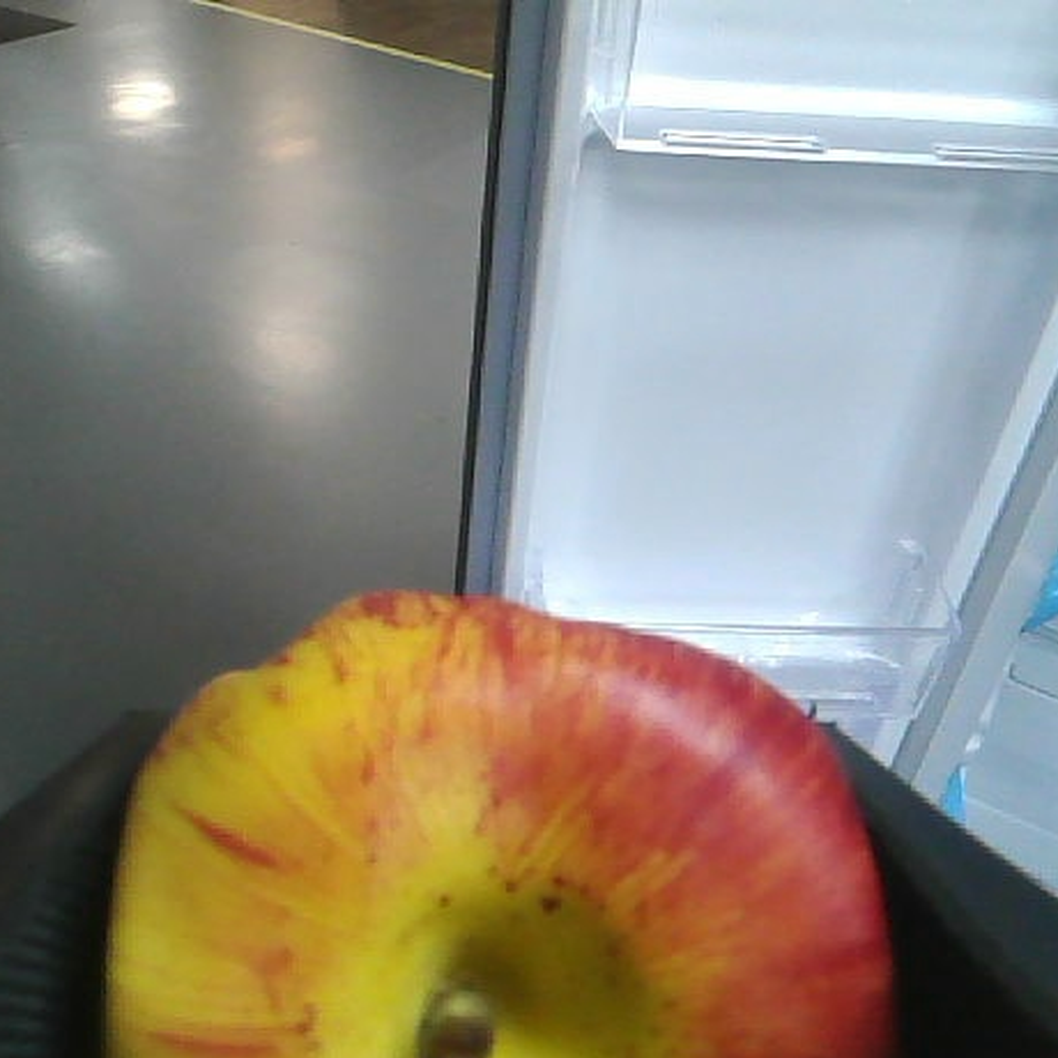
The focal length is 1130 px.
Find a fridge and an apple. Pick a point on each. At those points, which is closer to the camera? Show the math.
Fridge: at (838, 265), depth ~ 64.3 cm
Apple: at (479, 849), depth ~ 8.6 cm
Comparison: 8.6 < 64.3
Closer to the camera: apple
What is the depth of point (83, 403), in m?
2.284
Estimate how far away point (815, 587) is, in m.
0.786
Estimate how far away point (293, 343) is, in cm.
253.3
